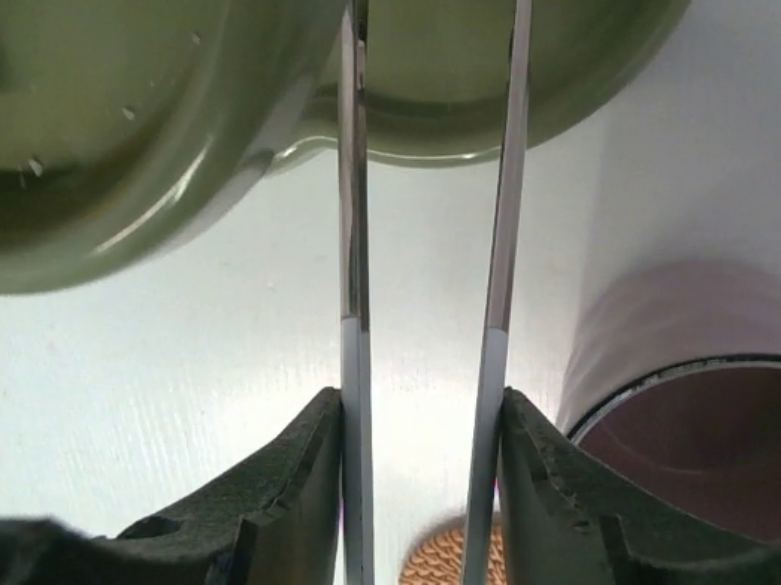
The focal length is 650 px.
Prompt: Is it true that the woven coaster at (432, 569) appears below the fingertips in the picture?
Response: yes

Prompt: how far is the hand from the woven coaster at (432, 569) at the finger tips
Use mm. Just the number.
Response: 159

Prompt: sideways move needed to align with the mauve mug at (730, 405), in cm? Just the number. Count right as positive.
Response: +10.5

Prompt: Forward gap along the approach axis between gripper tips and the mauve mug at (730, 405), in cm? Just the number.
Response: 3.6

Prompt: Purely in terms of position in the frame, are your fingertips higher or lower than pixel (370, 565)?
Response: higher

